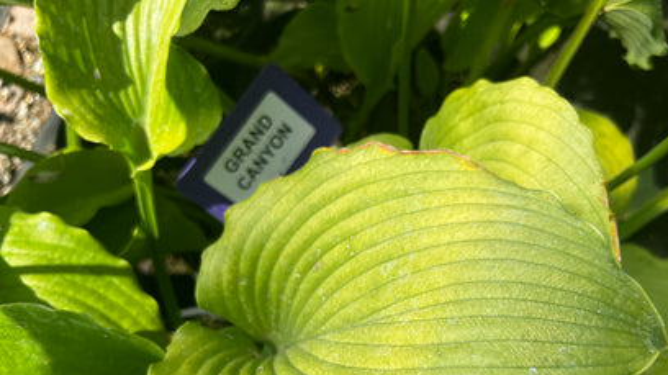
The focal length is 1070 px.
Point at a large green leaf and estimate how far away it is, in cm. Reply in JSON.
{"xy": [393, 333], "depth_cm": 48.7}
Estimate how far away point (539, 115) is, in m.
0.559
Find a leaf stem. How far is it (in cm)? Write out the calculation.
Location: (154, 244)
Endpoints: (138, 171), (174, 328)
Apparent size = sqrt((174 - 138)**2 + (328 - 171)**2) = 161 px
Physical size ~ 9.1 cm
Depth = focal length * physical size / apparent size = 1070 * 9.1 / 161 = 60.5 cm
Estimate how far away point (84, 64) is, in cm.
54.9
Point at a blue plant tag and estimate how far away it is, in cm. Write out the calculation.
Location: (257, 143)
Endpoints: (192, 198), (310, 97)
Apparent size = sqrt((310 - 192)**2 + (198 - 97)**2) = 155 px
Physical size ~ 9.1 cm
Depth = focal length * physical size / apparent size = 1070 * 9.1 / 155 = 62.8 cm
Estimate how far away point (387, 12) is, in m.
0.667
